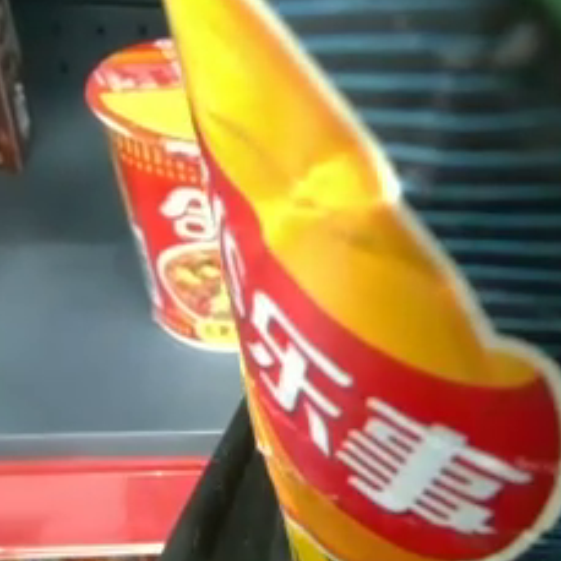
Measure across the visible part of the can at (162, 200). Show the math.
True span ≈ 12.0 cm
Opposite edges: (124, 50), (199, 347)
Apparent span = √((199 - 124)² + (347 - 50)²) = 306 px
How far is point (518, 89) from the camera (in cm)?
3.4
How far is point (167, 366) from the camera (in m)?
0.343
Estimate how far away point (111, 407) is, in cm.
32.3
